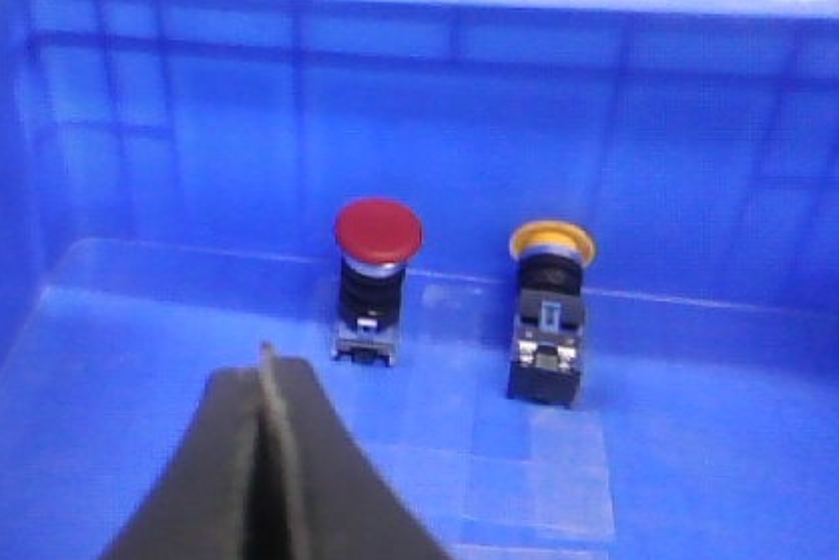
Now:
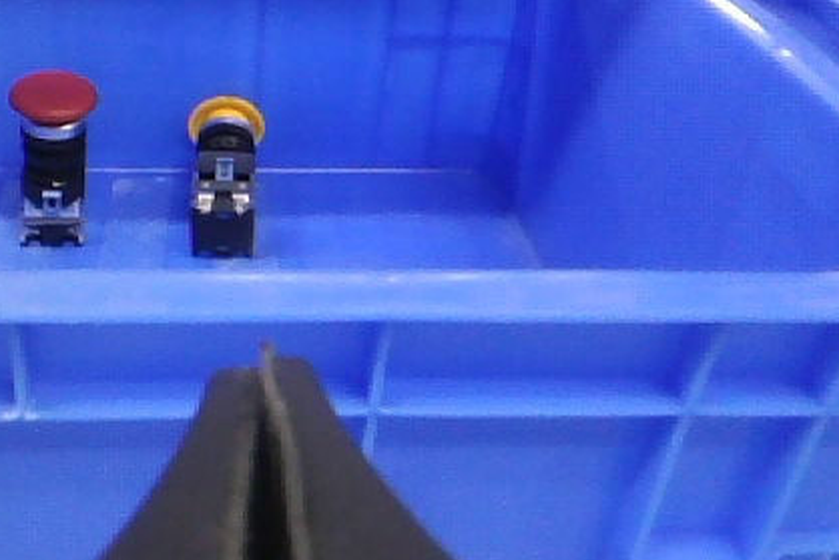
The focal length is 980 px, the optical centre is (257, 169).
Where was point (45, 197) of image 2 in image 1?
[360, 324]
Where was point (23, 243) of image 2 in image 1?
[334, 358]
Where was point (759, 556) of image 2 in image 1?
out of view
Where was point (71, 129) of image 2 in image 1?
[391, 267]
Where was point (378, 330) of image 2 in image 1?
out of view
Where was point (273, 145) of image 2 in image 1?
[602, 267]
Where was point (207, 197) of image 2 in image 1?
[530, 347]
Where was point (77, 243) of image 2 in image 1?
[387, 364]
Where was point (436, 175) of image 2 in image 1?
[791, 315]
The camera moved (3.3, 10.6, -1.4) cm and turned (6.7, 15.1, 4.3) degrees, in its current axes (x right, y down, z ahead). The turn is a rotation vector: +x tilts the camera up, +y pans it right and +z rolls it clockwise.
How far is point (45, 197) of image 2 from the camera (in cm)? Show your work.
Match in image 1: (360, 324)
Lens distortion: small
With the camera's turn undone = (360, 324) rotated by (-6.7, -15.1, -4.3) degrees = (116, 447)
Shift in y = 447 - 197 = 250 px
Pixels from centre = 447 - 169 = 278 px
Depth = (focal length * move down - pixels from centre * move ahead) / shift = (980 * 10.6 - 278 * (-1.4)) / 250 = (10388 - (-389.2)) / 250 = 10777.2 / 250 = 43.1 cm
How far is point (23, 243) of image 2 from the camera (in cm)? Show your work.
Match in image 1: (334, 358)
Lens distortion: small
With the camera's turn undone = (334, 358) rotated by (-6.7, -15.1, -4.3) degrees = (91, 487)
Shift in y = 487 - 243 = 244 px
Pixels from centre = 487 - 169 = 318 px
Depth = (focal length * move down - pixels from centre * move ahead) / shift = (980 * 10.6 - 318 * (-1.4)) / 244 = (10388 - (-445.2)) / 244 = 10833.2 / 244 = 44.4 cm
